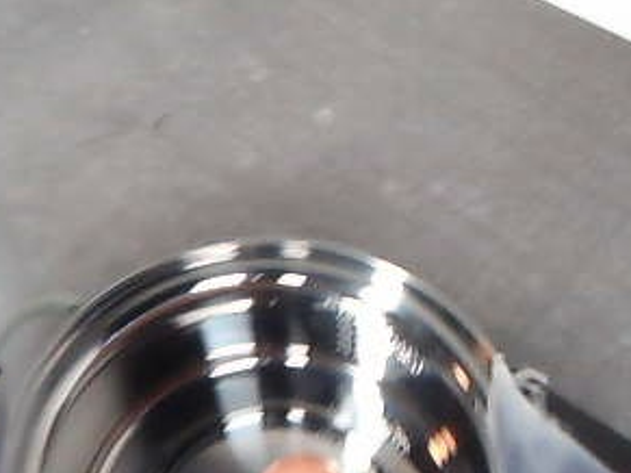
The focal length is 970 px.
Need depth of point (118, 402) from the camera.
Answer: ~46.8 cm
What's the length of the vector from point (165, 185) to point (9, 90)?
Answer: ~15.2 cm
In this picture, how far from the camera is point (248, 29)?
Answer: ~74.1 cm
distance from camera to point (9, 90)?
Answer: ~71.0 cm
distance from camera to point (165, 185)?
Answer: ~66.1 cm
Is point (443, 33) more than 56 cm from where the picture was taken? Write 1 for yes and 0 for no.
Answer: 1
